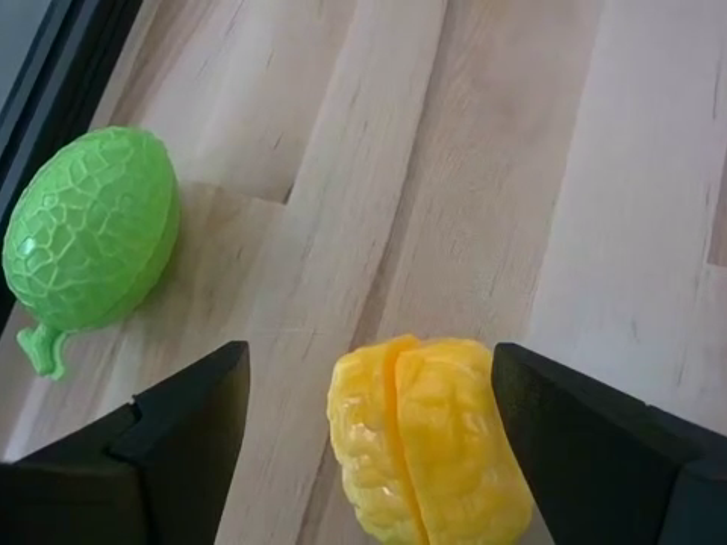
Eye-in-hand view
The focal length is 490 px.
- If the robot pushed the yellow fruit at pixel x=436, y=491 sideways toward the small green lime-like fruit at pixel x=90, y=236, would it push to the left or right, as seen by the camera?
a) right
b) left
- b
- If objects in the photo were listed from top to bottom, which of the yellow fruit at pixel x=436, y=491 or the small green lime-like fruit at pixel x=90, y=236 would come later?
a) the yellow fruit
b) the small green lime-like fruit
- a
- Would you agree or disagree with calling it a mistake to say the small green lime-like fruit at pixel x=90, y=236 is left of the gripper from the camera's view?
a) agree
b) disagree
- b
